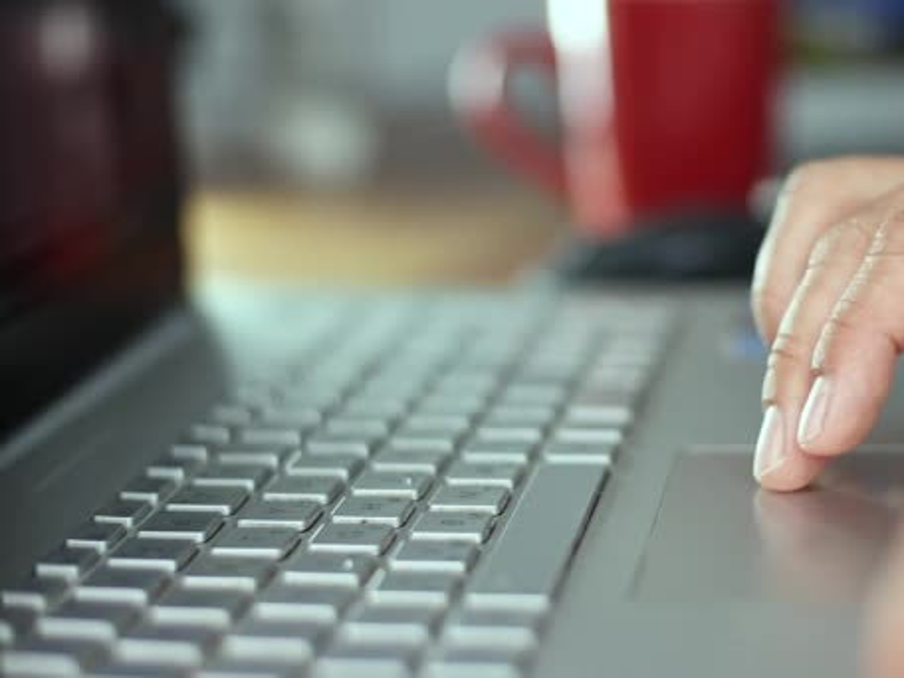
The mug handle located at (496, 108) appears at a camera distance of 95.9 centimeters.
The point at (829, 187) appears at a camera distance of 64.3 centimeters.
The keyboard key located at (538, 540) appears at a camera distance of 53.5 centimeters.
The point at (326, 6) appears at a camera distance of 125.4 centimeters.
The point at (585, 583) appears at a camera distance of 51.2 centimeters.
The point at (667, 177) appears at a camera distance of 93.3 centimeters.
